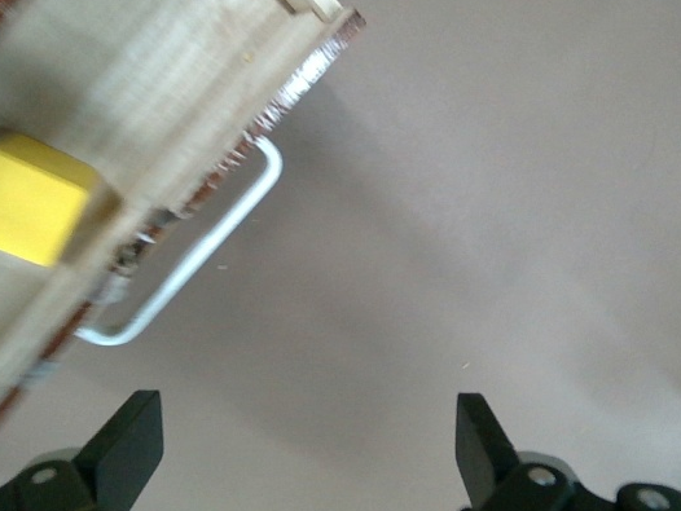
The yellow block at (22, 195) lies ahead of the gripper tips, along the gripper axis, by 0.115 m.
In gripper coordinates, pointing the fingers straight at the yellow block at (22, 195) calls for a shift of 0.163 m to the left and 0.074 m up.
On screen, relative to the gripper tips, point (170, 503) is lower.
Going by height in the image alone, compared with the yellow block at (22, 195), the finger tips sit lower.
